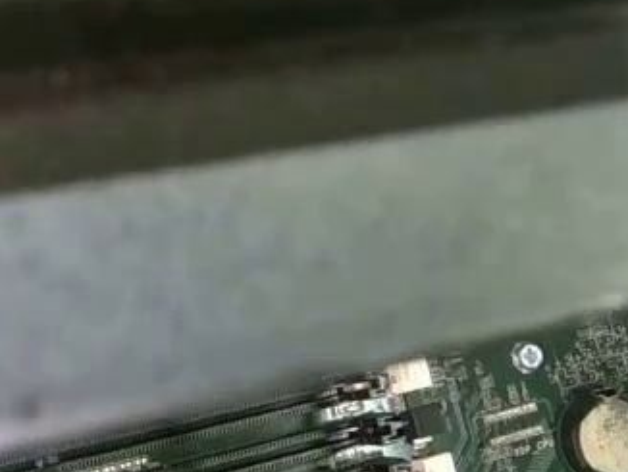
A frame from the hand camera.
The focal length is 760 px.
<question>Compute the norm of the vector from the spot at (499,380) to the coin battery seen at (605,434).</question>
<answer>2.8 cm.</answer>
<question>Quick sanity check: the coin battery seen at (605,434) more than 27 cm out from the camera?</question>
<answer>No.</answer>
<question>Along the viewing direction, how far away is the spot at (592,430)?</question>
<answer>19.2 cm.</answer>
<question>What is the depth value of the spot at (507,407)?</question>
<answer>19.3 cm.</answer>
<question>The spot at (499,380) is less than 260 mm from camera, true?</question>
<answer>Yes.</answer>
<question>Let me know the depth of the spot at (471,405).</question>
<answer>19.0 cm.</answer>
